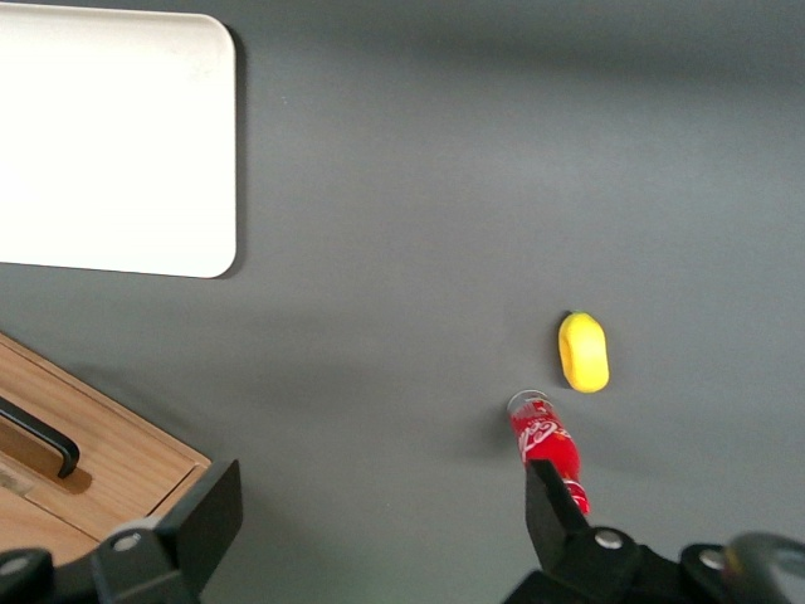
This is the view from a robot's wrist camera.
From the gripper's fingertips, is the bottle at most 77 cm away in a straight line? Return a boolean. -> True
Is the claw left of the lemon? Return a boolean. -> True
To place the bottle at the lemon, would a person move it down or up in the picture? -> Up.
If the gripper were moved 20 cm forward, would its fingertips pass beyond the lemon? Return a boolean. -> False
